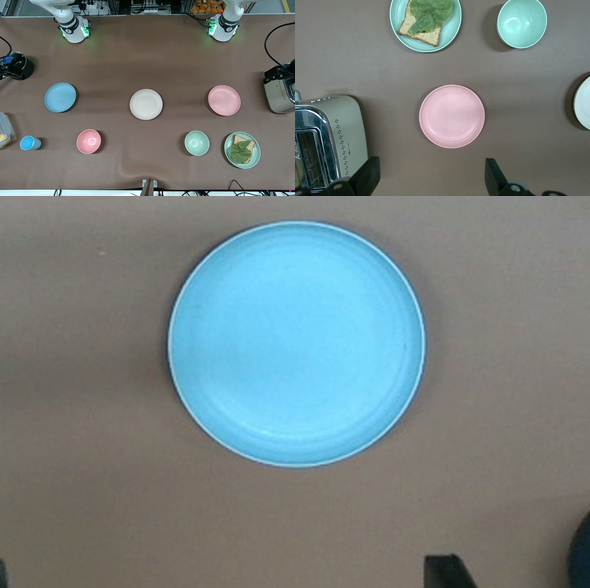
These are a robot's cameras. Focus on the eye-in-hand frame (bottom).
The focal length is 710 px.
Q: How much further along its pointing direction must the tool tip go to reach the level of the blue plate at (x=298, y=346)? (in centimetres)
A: about 41.0 centimetres
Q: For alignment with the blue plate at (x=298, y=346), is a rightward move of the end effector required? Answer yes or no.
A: yes
